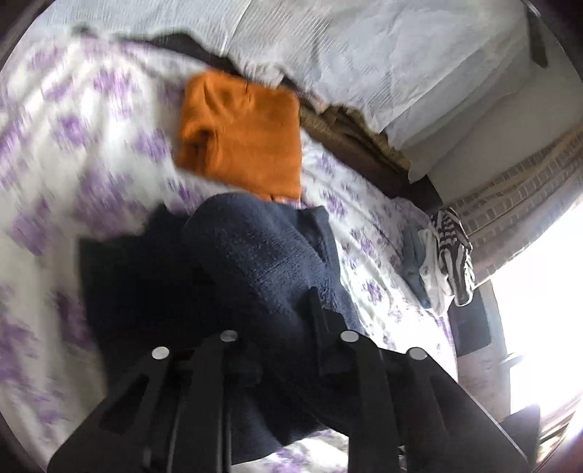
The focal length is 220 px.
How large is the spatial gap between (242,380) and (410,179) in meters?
0.956

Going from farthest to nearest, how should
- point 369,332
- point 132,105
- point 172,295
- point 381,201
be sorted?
point 381,201 → point 369,332 → point 132,105 → point 172,295

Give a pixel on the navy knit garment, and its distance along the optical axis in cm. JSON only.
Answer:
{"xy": [255, 262], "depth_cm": 11.1}

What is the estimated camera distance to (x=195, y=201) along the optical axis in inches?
8.18

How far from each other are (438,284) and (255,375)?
525 mm

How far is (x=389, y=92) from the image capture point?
0.428 meters

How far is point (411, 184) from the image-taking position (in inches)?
33.90

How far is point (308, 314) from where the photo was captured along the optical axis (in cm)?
10.7

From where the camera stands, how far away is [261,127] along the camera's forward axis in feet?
0.861

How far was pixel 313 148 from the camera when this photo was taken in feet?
1.261

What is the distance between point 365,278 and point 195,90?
0.376 meters

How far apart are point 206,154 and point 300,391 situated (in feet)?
0.713

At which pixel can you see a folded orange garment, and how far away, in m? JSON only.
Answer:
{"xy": [244, 138], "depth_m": 0.240}

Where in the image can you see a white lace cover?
[364,55]

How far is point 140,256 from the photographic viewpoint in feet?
0.431

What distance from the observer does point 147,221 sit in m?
0.163

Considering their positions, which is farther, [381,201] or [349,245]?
[381,201]

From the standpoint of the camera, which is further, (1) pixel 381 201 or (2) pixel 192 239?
(1) pixel 381 201

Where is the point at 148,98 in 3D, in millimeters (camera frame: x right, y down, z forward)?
(-174, -175, 195)

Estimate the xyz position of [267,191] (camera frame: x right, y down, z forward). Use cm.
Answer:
(-2.5, -5.5, 25.5)

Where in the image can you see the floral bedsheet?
(73,120)
